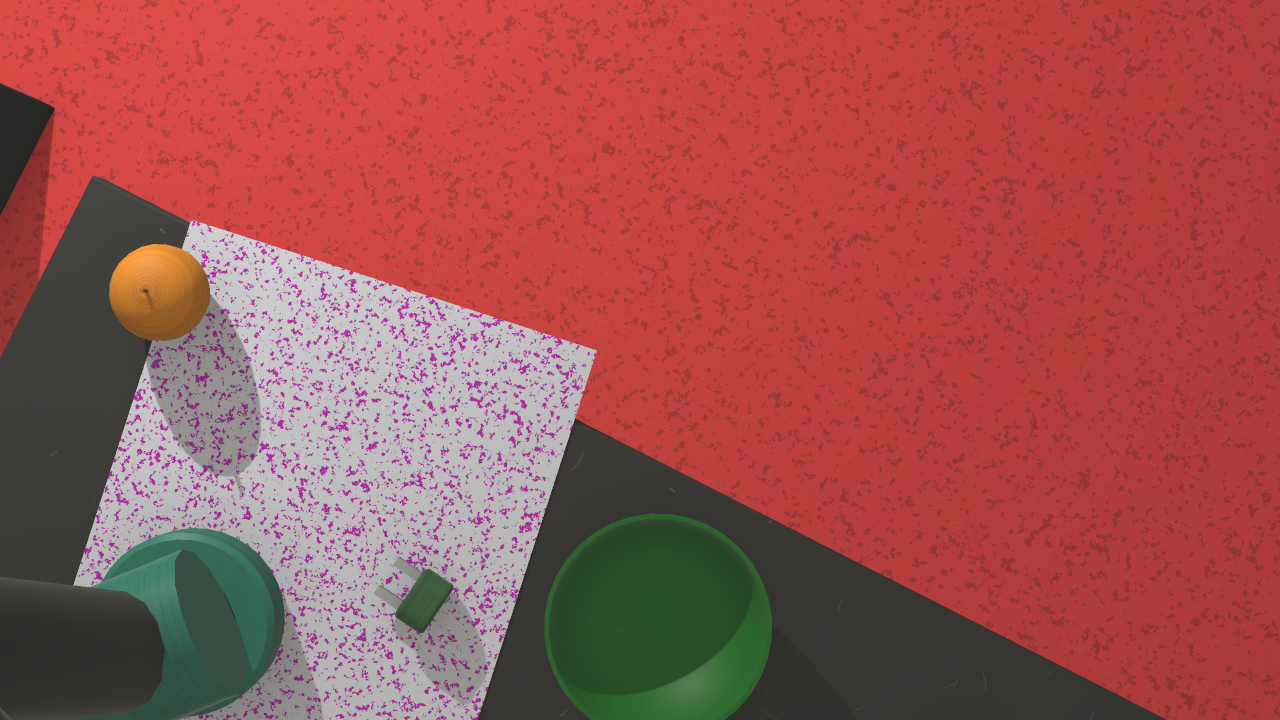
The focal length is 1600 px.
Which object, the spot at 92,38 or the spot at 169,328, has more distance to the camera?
The spot at 92,38

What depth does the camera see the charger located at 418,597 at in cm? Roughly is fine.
Approximately 102 centimetres

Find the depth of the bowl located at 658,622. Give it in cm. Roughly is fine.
Approximately 104 centimetres

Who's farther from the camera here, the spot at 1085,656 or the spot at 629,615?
The spot at 1085,656

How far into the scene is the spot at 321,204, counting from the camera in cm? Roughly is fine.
Approximately 173 centimetres

